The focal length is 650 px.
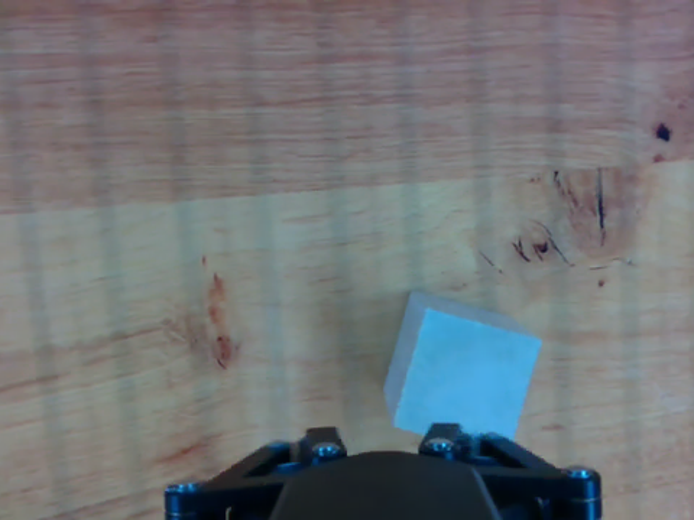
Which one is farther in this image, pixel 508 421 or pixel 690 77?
pixel 690 77

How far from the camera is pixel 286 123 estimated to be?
0.34 metres

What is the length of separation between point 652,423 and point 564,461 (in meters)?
0.06

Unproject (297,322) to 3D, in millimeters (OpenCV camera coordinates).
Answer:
(-27, 34, 355)

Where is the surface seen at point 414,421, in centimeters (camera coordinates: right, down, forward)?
(3.1, 7.4, 29.9)

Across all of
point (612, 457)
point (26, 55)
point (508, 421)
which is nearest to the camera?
point (508, 421)

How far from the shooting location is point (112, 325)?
0.35m

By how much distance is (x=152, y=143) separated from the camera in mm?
345

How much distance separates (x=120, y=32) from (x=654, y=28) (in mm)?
278

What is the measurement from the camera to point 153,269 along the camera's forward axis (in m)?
0.35

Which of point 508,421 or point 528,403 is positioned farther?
point 528,403

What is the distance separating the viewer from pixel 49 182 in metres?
0.35

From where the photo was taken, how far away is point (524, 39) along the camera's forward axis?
342 millimetres

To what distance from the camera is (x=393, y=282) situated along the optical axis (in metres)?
0.35

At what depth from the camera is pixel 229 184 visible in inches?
13.68

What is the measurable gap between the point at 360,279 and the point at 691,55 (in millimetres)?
216

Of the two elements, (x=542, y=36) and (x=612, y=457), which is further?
(x=612, y=457)

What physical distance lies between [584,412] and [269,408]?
177 millimetres

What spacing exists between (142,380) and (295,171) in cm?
13.9

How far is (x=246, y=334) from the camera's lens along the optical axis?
0.35m

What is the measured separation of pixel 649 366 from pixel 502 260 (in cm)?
10.5

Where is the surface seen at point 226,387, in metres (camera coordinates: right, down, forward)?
(-0.065, 0.069, 0.357)

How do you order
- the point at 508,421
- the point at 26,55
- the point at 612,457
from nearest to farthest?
the point at 508,421
the point at 26,55
the point at 612,457
